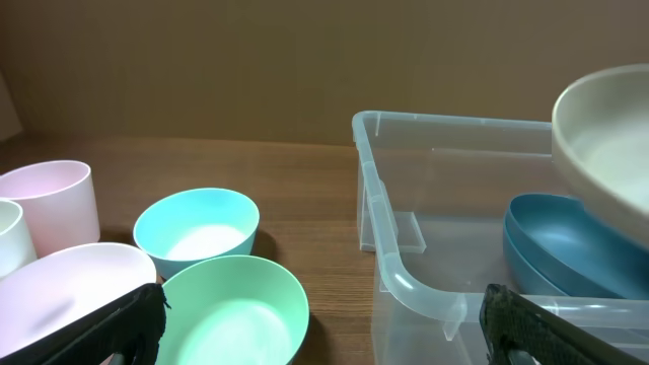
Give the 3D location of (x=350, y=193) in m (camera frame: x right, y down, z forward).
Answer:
(0.036, 0.014, 0.475)

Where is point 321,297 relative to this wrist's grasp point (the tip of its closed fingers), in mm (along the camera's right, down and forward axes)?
(-2, 73, 212)

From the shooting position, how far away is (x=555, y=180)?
0.403 meters

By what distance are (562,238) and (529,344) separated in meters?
0.367

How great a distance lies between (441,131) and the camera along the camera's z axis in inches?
14.76

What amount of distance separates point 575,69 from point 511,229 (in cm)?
41.3

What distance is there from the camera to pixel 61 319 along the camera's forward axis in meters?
0.270

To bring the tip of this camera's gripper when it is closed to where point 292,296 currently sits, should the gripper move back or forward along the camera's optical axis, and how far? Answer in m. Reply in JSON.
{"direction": "forward", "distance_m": 0.169}

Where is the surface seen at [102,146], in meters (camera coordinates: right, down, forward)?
(-0.385, -0.064, 0.565)

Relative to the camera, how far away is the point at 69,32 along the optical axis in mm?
527

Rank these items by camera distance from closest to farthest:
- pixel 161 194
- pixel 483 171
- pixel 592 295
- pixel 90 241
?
pixel 592 295, pixel 90 241, pixel 483 171, pixel 161 194

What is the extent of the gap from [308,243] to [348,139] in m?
0.290

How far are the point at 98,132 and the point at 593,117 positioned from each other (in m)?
0.732

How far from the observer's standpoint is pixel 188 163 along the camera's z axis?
1.725 ft

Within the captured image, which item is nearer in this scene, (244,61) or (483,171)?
(483,171)

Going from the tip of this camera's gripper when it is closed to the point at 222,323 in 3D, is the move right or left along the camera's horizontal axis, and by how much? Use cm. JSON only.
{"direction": "left", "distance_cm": 8.5}

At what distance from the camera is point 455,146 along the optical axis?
0.383 m

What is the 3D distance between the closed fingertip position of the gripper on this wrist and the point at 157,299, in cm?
4.6

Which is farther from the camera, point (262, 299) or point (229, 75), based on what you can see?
point (229, 75)

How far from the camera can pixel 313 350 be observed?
0.261 meters

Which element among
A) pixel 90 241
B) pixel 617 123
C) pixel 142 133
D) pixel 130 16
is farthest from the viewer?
pixel 142 133

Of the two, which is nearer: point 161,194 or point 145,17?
point 161,194

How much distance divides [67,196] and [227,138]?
1.092 feet

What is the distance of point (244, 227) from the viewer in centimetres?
37.3

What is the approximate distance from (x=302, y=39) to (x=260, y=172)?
22.6 centimetres

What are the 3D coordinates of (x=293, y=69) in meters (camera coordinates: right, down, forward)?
(-0.053, -0.191, 0.552)

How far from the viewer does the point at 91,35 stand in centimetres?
52.9
